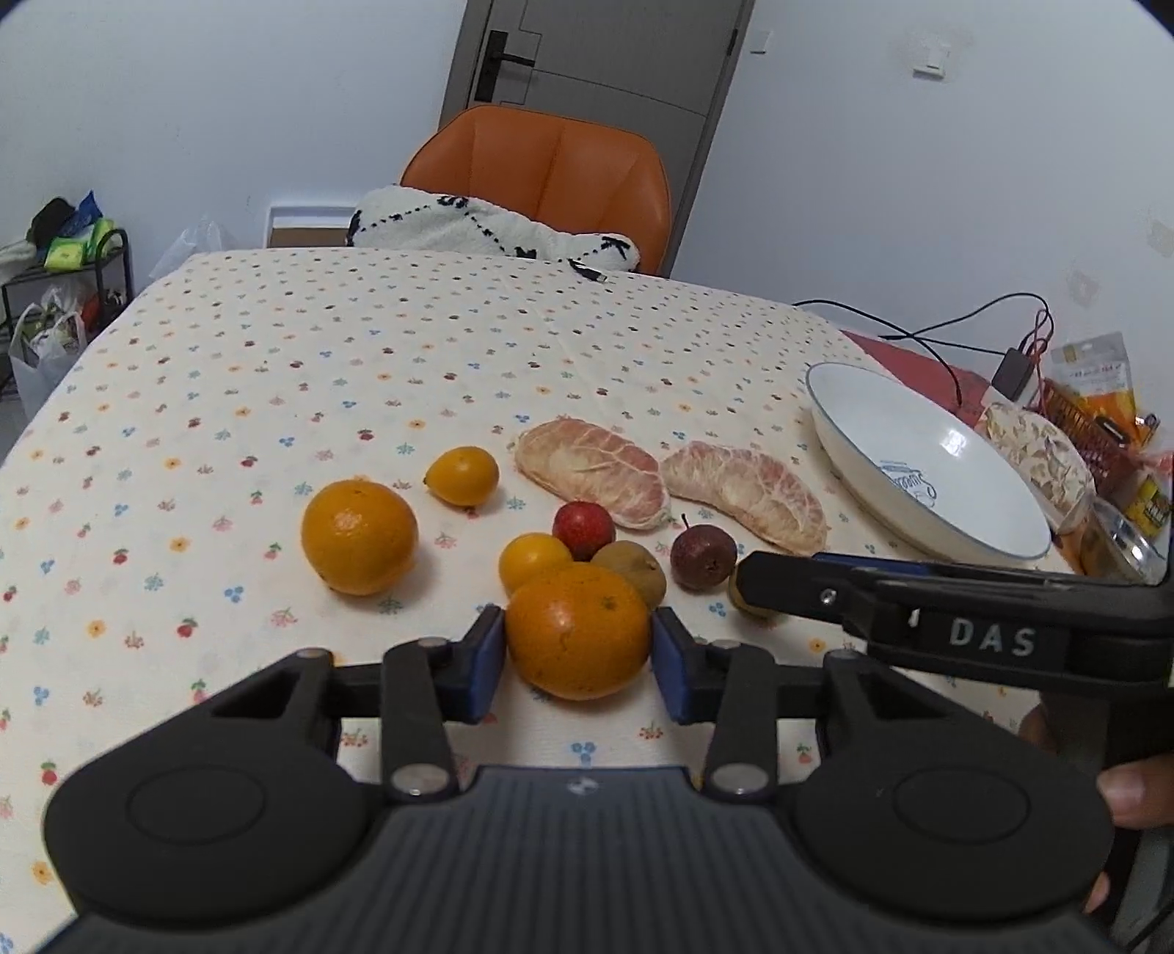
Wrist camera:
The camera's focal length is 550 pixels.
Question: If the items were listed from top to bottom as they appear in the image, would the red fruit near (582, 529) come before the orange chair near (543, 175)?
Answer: No.

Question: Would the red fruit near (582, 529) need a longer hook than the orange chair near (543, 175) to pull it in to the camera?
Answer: No.

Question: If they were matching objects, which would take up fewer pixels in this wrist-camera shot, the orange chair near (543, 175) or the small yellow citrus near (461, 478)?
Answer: The orange chair.

